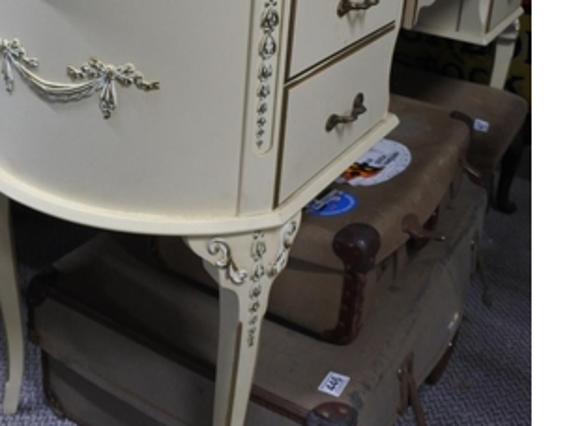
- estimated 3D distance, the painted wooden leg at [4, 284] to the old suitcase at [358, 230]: 0.55 m
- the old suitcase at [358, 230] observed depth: 1.67 m
